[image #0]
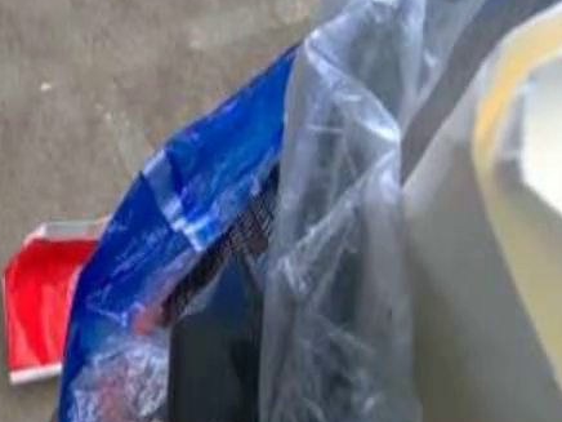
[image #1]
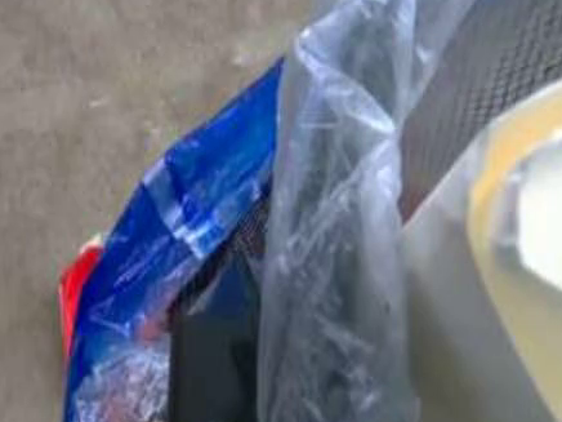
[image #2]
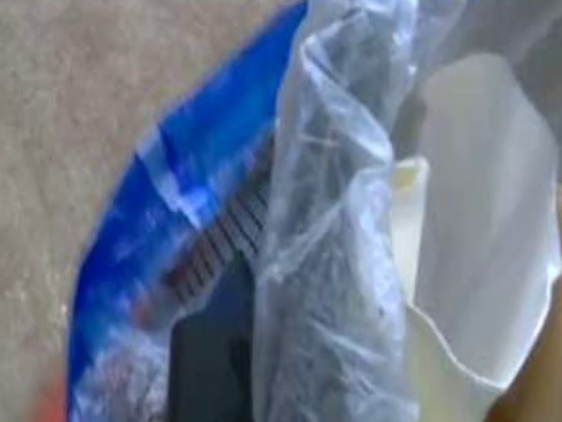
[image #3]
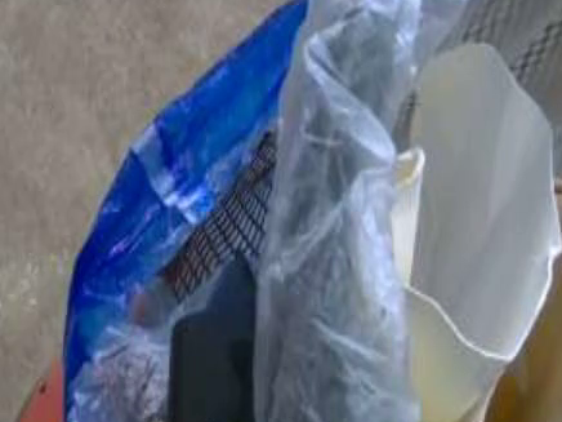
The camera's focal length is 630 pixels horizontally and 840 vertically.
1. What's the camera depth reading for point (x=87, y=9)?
Around 0.755 m
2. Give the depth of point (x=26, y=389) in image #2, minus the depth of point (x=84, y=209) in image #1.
-0.153 m
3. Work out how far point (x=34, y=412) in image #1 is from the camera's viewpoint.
Around 0.537 m
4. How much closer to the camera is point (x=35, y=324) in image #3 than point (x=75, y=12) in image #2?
0.244 m
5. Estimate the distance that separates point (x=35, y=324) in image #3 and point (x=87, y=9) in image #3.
Around 0.336 m
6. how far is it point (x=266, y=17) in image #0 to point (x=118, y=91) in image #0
Around 0.296 m
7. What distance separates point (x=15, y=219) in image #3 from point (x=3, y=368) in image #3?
Around 0.120 m
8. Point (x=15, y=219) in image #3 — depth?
Around 0.578 m
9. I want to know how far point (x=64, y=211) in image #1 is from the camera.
Around 0.658 m
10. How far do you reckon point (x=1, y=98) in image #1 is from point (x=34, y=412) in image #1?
Around 0.297 m
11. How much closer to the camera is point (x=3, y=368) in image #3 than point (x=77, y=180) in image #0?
0.176 m
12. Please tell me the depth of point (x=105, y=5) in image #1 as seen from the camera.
Around 0.850 m
